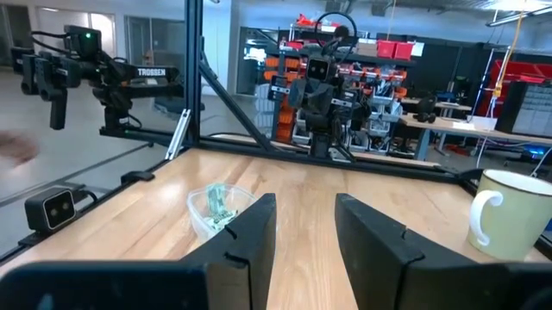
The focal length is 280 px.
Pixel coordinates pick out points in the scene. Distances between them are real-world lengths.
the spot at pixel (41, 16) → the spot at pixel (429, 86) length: 578 cm
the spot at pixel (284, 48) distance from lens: 277 cm
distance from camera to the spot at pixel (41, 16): 425 cm
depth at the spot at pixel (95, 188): 49 cm
